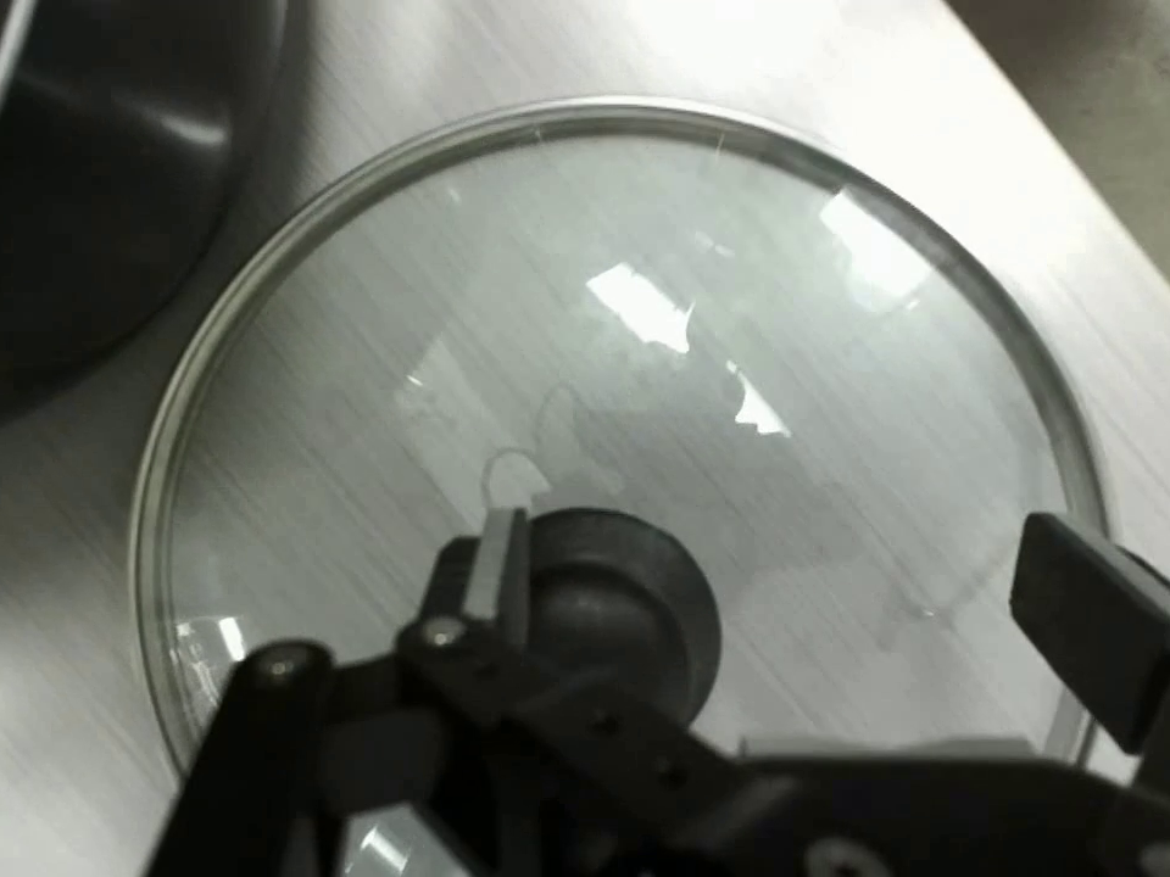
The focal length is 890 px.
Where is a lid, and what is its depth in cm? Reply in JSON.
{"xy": [606, 308], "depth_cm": 22.4}
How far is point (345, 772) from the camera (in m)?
0.108
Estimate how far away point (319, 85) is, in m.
0.227
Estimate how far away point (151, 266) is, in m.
0.183
